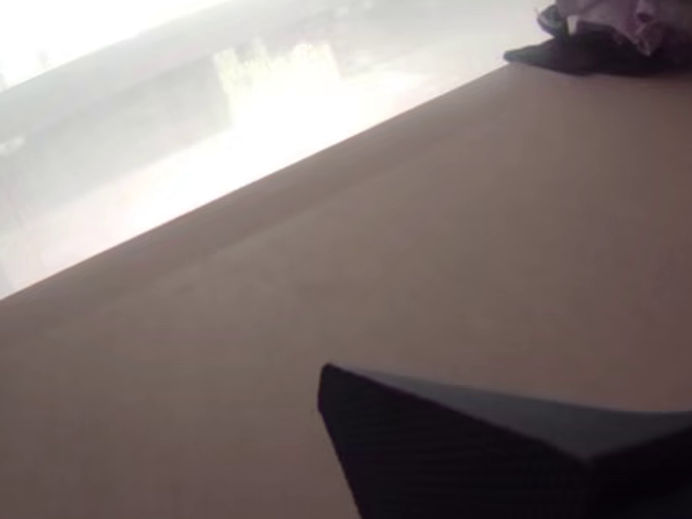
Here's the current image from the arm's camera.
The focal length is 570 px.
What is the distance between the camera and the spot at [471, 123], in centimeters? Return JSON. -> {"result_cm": 53.9}
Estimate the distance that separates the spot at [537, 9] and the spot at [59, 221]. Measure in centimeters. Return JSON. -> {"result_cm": 89.1}
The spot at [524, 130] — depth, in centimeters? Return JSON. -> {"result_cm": 49.3}
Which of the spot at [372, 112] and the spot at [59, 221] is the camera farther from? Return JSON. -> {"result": "spot at [372, 112]"}
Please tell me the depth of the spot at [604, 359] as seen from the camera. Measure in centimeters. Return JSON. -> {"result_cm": 25.4}
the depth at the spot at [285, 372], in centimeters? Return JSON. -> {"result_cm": 30.5}
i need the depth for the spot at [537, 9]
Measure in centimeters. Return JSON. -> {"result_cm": 94.1}
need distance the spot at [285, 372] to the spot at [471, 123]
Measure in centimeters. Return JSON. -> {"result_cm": 34.2}
